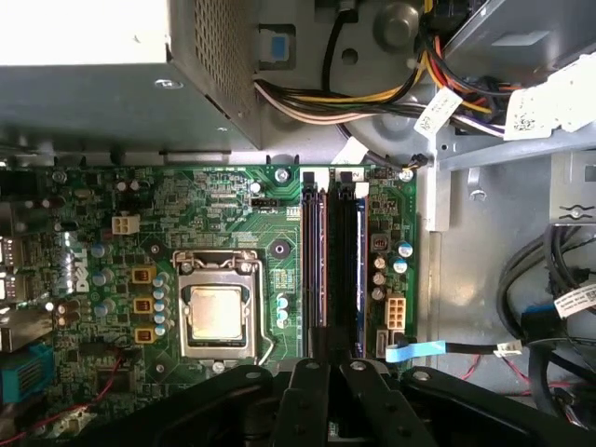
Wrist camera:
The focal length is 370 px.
Seen from the camera, of the power supply near x=83, y=33 and the surface at x=254, y=232 the further one is the surface at x=254, y=232.
The camera is separated from the processor socket near x=219, y=312 by 21.8 centimetres.
Seen from the camera, the surface at x=81, y=44 lies at a depth of 7.2 centimetres.
Of the surface at x=115, y=170 and the surface at x=575, y=39, the more distant from the viewpoint is the surface at x=115, y=170.
From where the picture was taken, the surface at x=492, y=218 is about 23.2 centimetres away.
From where the picture was taken, the surface at x=166, y=149 is about 21.4 centimetres away.
The distance between the lens and the surface at x=409, y=232 is 21.7 centimetres.
